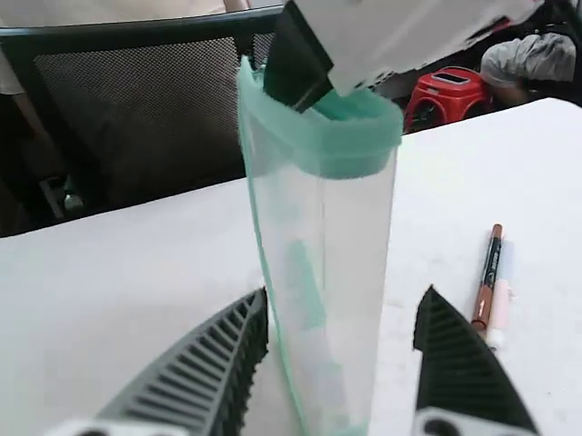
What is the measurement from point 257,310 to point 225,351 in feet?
0.068

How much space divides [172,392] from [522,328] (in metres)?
0.267

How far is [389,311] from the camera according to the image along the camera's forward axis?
0.291 m

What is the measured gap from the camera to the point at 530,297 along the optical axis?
0.295m

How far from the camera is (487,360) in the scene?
3.60 inches

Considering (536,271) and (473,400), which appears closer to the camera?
(473,400)

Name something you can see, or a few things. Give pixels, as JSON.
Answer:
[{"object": "pouch", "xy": [350, 236]}, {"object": "black mesh chair", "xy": [136, 92]}]

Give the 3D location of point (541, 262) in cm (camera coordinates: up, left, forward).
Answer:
(-3.8, -19.9, 31.9)

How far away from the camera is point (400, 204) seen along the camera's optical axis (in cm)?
37.6

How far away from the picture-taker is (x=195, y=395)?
85mm

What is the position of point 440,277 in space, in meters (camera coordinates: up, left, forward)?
(-0.048, -0.119, 0.310)

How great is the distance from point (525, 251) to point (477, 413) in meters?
0.295

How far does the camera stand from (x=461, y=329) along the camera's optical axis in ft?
0.337

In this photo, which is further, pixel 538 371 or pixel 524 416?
pixel 538 371

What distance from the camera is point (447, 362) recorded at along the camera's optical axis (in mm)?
91

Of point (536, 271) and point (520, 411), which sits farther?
point (536, 271)

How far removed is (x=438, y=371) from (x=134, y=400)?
2.49 inches

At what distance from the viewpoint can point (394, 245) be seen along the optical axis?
0.337 meters
